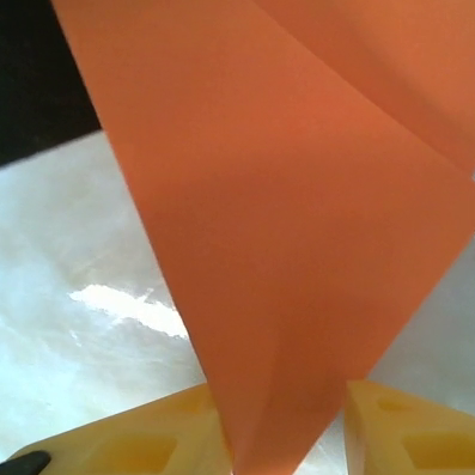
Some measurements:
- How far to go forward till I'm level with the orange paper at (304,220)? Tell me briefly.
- Roughly 11 mm ahead of the tips.
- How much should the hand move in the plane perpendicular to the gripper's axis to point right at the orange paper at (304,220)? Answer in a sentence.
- Translate 3 mm right and 35 mm up.
